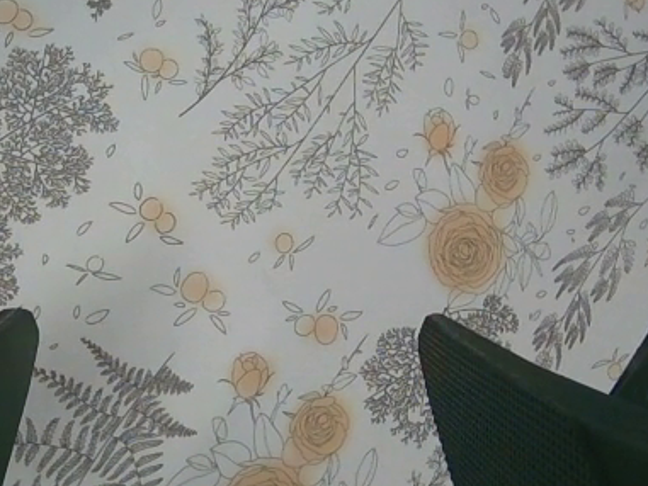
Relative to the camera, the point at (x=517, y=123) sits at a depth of 332 millimeters.
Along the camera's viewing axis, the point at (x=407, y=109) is 309 millimeters out.
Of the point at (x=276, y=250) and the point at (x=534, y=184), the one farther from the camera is the point at (x=534, y=184).
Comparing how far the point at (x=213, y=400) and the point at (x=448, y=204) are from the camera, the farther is the point at (x=448, y=204).
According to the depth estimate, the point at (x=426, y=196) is 312 millimeters from the camera.
